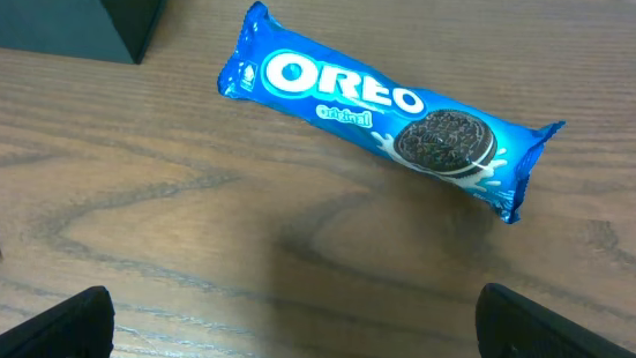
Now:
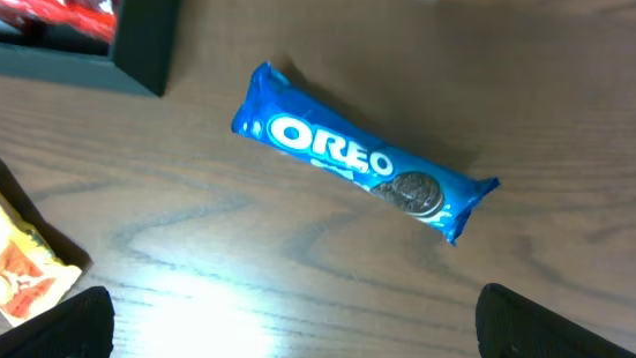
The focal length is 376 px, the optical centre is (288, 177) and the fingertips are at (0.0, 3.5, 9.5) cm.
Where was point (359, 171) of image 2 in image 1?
[379, 111]
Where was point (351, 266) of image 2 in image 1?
[374, 262]
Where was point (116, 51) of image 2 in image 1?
out of view
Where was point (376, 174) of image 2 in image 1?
[403, 113]
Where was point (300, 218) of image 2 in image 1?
[302, 199]
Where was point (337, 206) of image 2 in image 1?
[352, 183]
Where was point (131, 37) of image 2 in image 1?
out of view
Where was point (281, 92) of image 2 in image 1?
[278, 33]
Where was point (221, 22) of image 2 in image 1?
[214, 1]
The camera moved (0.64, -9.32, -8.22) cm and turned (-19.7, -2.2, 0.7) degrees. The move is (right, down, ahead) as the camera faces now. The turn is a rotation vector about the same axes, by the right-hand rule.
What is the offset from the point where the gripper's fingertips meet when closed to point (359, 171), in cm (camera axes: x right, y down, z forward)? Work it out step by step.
Match in image 1: (379, 111)
Lens distortion: small
With the camera's turn undone = (379, 111) rotated by (19.7, 2.2, -0.7) degrees = (406, -40)
Parallax in y = -40 - 171 = -211 px
Pixels from centre = -40 - 177 = -217 px
Depth = (focal length · move down - pixels from centre · move ahead) / parallax = (376 · (-9.32) - (-217) · (-8.22)) / (-211) = (-3504.32 - 1783.74) / (-211) = -5288.06 / (-211) = 25.1 cm
Right of the camera = (x - centre x) · depth / focal length = (359 - 288) · 25.1 / 376 = 4.7 cm
Down from the camera = (y - centre y) · depth / focal length = (171 - 177) · 25.1 / 376 = -0.4 cm
Offset = (right, down, depth) - fingertips = (4.7, -0.4, 25.1) - (0.0, 3.5, 9.5) = (4.7, -3.9, 15.6) cm
Would the fingertips close on that exact spot? no
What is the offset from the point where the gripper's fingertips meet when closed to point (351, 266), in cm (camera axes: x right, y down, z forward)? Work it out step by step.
Match in image 1: (374, 262)
Lens distortion: small
With the camera's turn undone = (374, 262) rotated by (19.7, 2.2, -0.7) degrees = (388, 130)
Parallax in y = 130 - 266 = -136 px
Pixels from centre = 130 - 177 = -47 px
Depth = (focal length · move down - pixels from centre · move ahead) / parallax = (376 · (-9.32) - (-47) · (-8.22)) / (-136) = (-3504.32 - 386.34) / (-136) = -3890.66 / (-136) = 28.6 cm
Right of the camera = (x - centre x) · depth / focal length = (351 - 288) · 28.6 / 376 = 4.8 cm
Down from the camera = (y - centre y) · depth / focal length = (266 - 177) · 28.6 / 376 = 6.8 cm
Offset = (right, down, depth) - fingertips = (4.8, 6.8, 28.6) - (0.0, 3.5, 9.5) = (4.8, 3.3, 19.1) cm
Would the fingertips close on that exact spot? no
